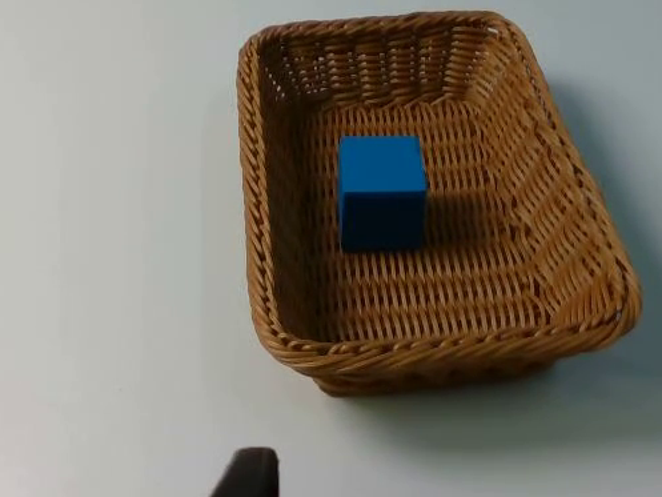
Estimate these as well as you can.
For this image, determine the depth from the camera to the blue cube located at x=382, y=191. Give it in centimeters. approx. 47.6 centimeters
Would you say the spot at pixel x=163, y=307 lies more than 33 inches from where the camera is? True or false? false
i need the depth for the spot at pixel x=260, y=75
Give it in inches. approx. 22.1 inches
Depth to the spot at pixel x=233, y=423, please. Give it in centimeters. approx. 44.8 centimeters
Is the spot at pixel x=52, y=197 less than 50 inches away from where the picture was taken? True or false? true
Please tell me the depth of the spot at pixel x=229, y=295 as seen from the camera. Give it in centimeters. approx. 50.8 centimeters
